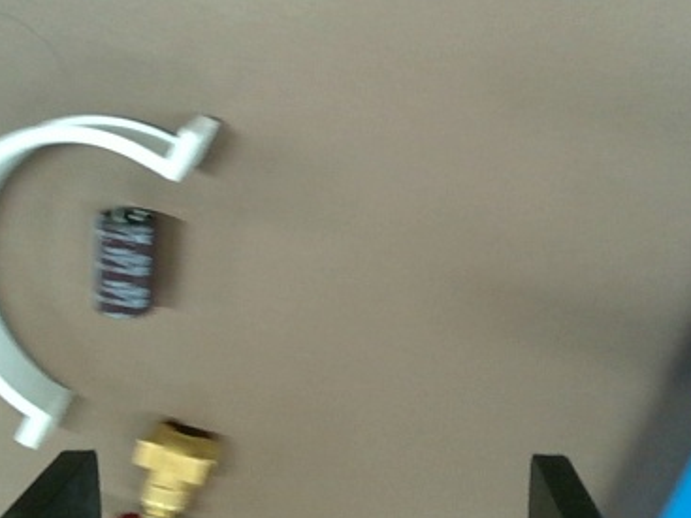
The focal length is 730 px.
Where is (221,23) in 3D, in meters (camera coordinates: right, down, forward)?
(-0.054, -0.103, 0.315)

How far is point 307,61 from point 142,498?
0.848 feet

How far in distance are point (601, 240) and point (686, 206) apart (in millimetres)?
38

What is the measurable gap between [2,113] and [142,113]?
2.82 inches

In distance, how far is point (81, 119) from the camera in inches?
13.24

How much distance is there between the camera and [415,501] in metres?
0.384

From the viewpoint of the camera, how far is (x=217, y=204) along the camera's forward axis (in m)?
0.345

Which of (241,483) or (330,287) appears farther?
(241,483)

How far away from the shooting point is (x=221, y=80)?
324 mm

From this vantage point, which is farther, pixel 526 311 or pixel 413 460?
pixel 413 460

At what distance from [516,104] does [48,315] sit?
0.258m

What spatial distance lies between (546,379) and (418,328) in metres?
0.065

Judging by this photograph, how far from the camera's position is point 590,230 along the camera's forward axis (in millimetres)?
319

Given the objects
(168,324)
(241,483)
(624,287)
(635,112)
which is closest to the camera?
(635,112)

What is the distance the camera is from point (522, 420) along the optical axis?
35.7cm

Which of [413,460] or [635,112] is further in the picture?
[413,460]

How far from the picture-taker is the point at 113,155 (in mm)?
346

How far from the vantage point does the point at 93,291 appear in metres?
0.374

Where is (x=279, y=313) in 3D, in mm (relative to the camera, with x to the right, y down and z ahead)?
(-32, 26, 359)

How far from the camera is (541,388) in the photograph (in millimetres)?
350

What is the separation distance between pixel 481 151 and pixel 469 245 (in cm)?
4.4

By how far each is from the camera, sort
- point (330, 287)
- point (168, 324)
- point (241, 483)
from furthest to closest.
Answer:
point (241, 483) → point (168, 324) → point (330, 287)

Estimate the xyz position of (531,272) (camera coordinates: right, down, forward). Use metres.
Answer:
(0.085, 0.006, 0.330)
